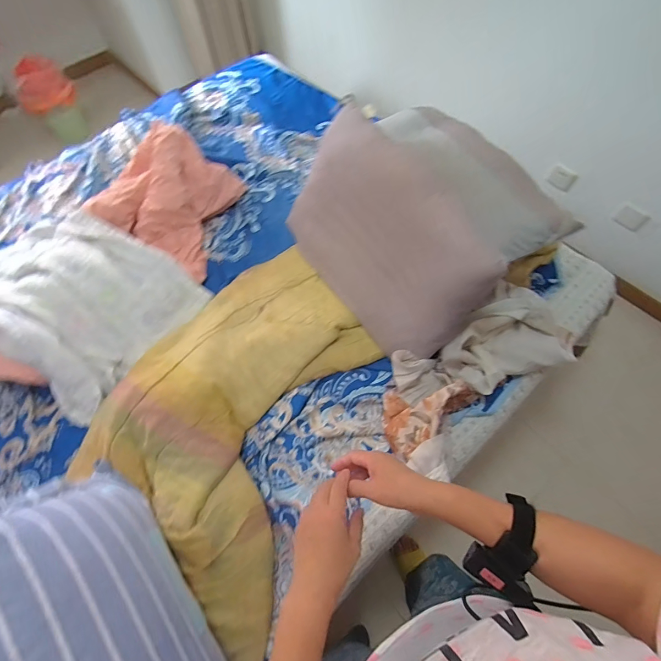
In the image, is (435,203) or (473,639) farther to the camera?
(435,203)

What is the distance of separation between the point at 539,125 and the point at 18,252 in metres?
2.005

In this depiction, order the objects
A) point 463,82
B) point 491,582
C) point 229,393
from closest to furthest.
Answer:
1. point 491,582
2. point 229,393
3. point 463,82

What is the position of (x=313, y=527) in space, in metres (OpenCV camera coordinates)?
(-0.020, 0.232, 0.421)

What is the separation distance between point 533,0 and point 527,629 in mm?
1758

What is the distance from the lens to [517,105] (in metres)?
1.506

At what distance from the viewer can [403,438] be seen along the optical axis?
0.865 metres

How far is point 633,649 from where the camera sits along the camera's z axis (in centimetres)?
25.8

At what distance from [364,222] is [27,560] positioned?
36.68 inches

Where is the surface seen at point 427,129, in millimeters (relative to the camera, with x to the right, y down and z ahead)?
(290, -600, 1064)

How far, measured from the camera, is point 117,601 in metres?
0.564

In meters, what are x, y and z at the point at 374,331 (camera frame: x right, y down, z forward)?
(0.126, 0.004, 1.016)

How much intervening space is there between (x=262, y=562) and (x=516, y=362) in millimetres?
780

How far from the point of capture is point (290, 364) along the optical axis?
0.956 meters

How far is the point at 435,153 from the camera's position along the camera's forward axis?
103.0cm

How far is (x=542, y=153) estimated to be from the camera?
4.937 feet

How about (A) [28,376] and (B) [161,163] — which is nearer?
(A) [28,376]

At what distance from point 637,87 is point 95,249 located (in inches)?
63.06

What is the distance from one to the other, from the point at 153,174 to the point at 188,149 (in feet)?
0.460

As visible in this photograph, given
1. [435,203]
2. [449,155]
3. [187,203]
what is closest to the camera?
[435,203]

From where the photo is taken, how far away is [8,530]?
0.548m

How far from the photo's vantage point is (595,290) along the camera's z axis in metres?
1.091
